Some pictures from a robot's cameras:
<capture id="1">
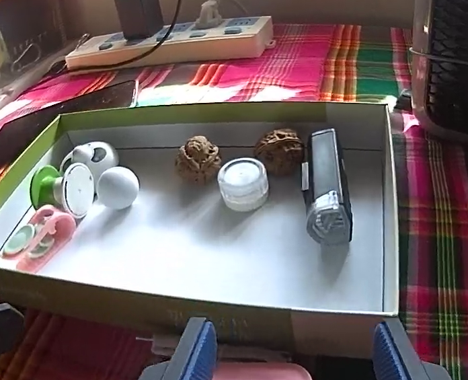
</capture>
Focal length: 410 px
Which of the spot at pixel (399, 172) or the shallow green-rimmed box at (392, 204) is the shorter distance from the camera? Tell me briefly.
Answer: Pretty sure it's the shallow green-rimmed box at (392, 204).
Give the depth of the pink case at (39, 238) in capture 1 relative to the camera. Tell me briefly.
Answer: It's roughly 21.7 cm from the lens.
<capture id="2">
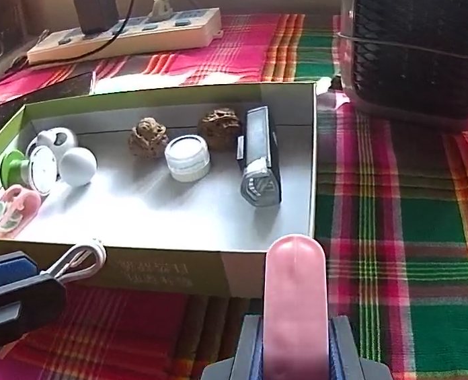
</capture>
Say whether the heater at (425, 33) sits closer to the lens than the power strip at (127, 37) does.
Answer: yep
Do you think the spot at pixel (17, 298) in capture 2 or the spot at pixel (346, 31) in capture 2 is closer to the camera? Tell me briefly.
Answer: It looks like the spot at pixel (17, 298) in capture 2 is nearer.
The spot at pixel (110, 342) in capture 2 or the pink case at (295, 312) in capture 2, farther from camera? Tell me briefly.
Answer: The spot at pixel (110, 342) in capture 2 is the farther one.
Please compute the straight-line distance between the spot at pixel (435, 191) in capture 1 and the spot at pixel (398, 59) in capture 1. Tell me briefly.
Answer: The distance is about 21.3 cm.
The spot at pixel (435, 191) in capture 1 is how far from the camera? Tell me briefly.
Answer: Depth: 21.9 cm.
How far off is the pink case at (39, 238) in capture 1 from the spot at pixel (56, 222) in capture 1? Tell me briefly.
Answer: Around 1.5 cm.
